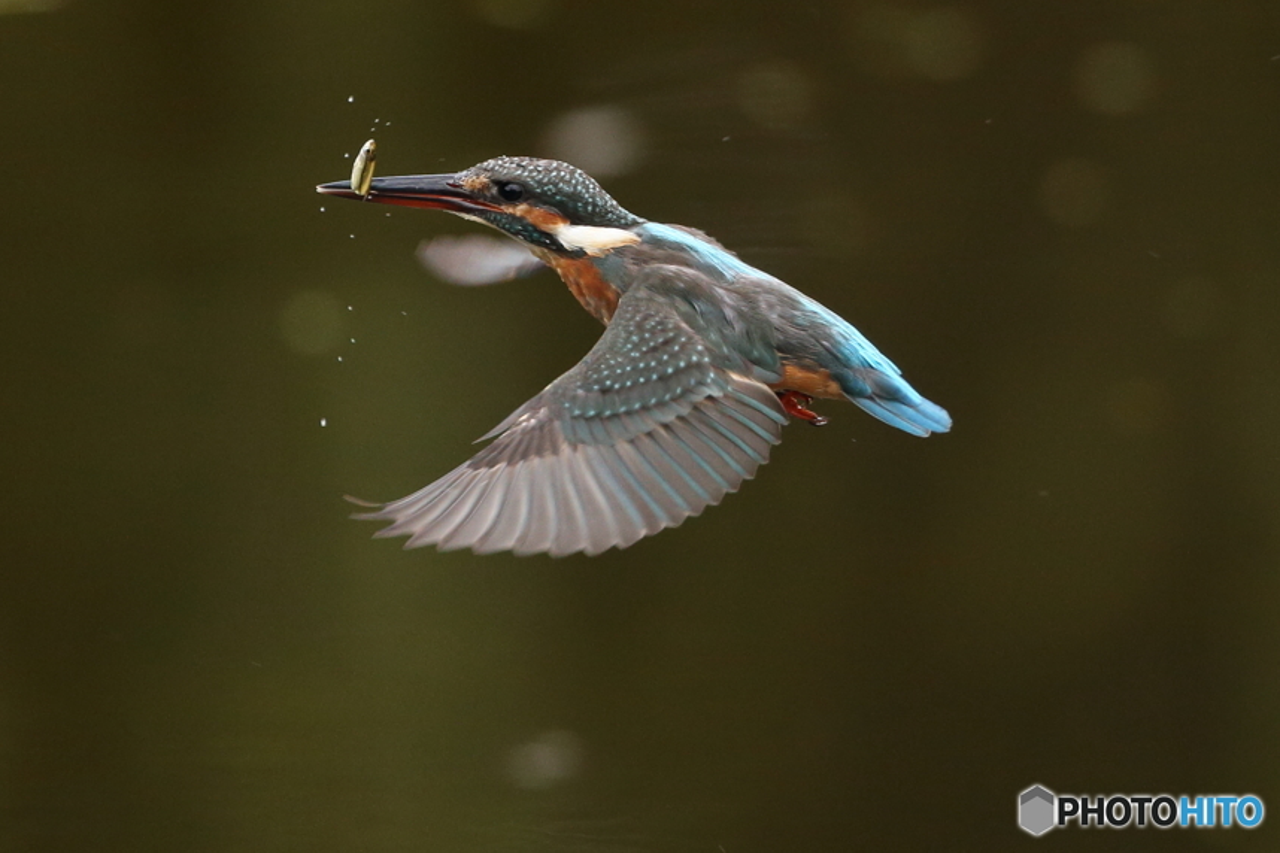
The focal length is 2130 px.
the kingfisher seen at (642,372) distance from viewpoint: 19.9 inches
